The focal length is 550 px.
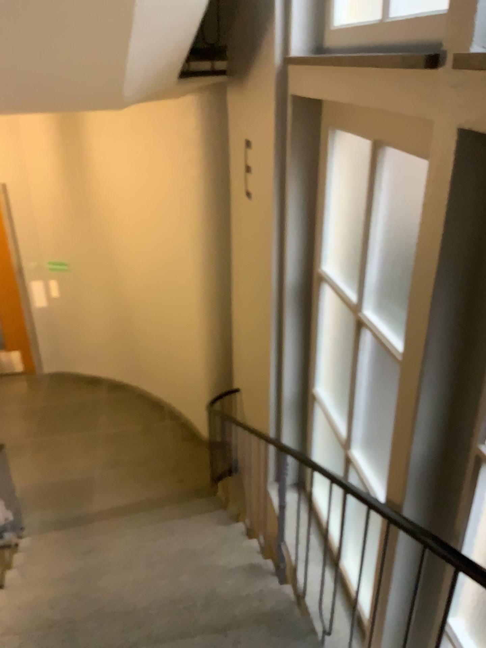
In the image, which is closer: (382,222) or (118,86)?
(382,222)

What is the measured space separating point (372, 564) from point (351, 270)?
4.50ft

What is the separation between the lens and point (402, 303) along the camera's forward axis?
240 centimetres

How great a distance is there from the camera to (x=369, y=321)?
2.60 m

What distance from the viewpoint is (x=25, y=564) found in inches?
145

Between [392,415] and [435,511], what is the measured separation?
1.39ft

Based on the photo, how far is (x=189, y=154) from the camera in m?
4.66

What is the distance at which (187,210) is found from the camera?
4.92m

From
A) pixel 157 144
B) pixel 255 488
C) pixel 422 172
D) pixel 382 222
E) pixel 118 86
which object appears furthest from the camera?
pixel 157 144

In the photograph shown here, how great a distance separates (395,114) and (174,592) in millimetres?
2661

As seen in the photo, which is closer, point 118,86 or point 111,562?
point 118,86

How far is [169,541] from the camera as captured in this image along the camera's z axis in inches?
149

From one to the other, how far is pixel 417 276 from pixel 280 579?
7.10 ft

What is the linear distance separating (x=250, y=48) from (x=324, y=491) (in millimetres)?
2721

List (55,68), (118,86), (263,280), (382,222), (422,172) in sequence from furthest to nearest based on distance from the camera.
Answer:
(263,280), (118,86), (55,68), (382,222), (422,172)

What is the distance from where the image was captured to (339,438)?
11.1ft

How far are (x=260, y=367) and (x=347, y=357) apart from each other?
4.16 ft

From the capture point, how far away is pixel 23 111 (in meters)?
3.37

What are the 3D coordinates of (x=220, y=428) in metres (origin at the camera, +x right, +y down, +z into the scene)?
(-0.19, 0.98, 4.84)

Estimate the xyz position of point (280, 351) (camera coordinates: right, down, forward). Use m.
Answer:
(0.26, 0.23, 3.61)

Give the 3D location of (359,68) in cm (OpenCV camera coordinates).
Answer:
(42, -89, 197)

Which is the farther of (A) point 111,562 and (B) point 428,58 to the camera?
(A) point 111,562

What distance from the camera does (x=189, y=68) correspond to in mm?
3957
